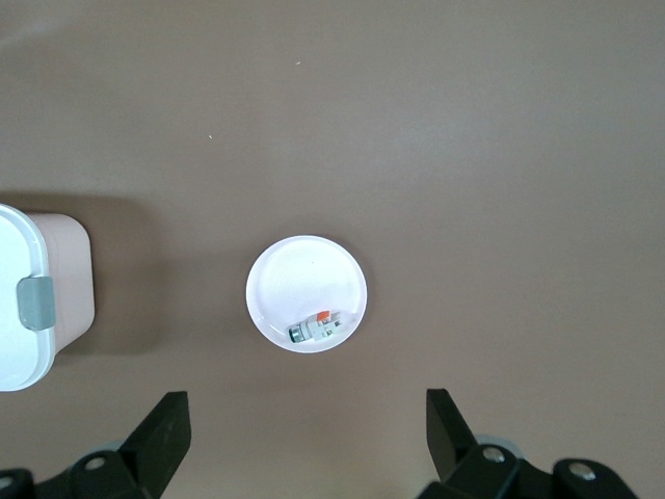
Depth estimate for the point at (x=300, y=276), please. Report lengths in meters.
0.623
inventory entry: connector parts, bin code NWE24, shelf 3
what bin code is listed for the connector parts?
the bin code is NWE24.
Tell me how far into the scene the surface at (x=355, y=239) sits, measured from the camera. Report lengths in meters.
0.616
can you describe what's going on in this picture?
a small white round dish sits on a plain greyish-brown surface with a little connector-like part in it. a white container with a grey latch is at the left edge, and two black gripper fingers reach in from the bottom.
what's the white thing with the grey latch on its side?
it's a white plastic container with a lid.
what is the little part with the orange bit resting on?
it's resting on a white round plate.
